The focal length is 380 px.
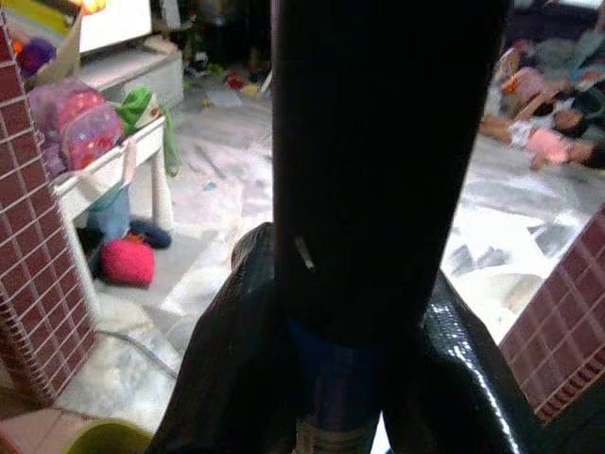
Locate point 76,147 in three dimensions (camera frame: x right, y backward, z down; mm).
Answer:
(-487, -825, -166)

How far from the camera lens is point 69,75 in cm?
87.7

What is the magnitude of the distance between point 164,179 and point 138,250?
0.772 feet

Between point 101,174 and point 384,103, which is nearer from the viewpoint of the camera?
point 384,103

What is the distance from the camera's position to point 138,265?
1.066 meters

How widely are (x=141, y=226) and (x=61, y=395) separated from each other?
1.687ft

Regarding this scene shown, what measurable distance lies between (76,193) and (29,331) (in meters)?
0.289

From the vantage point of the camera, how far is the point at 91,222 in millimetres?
1082

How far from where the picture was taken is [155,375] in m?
0.887

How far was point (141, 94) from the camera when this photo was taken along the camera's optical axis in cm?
109.0

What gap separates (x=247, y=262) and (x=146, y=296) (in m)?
1.087

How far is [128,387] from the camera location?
0.860 meters

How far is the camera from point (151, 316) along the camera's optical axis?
1.005m

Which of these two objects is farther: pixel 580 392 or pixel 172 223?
pixel 172 223

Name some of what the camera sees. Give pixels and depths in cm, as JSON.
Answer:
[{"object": "pink backpack", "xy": [61, 108], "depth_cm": 80.7}]

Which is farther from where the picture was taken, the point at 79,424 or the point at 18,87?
the point at 79,424

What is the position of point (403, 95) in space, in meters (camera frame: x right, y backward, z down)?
(0.014, -0.053, -0.018)

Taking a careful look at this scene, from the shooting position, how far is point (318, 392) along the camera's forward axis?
6.5 centimetres
